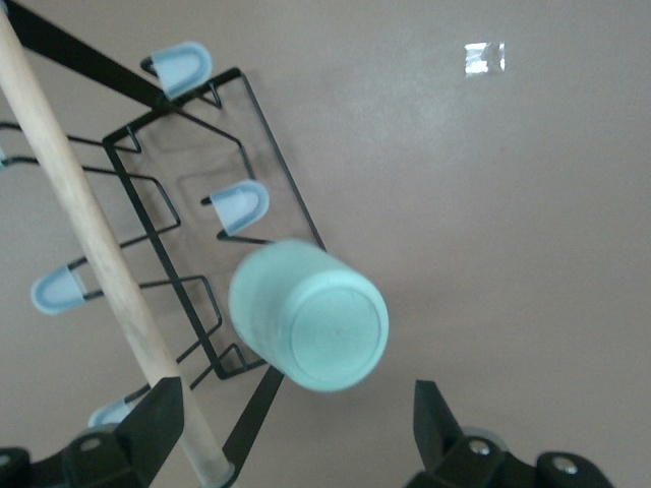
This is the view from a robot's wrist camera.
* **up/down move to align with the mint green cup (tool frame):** 0.025 m up.
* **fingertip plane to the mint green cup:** 0.019 m.
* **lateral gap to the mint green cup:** 0.004 m right.
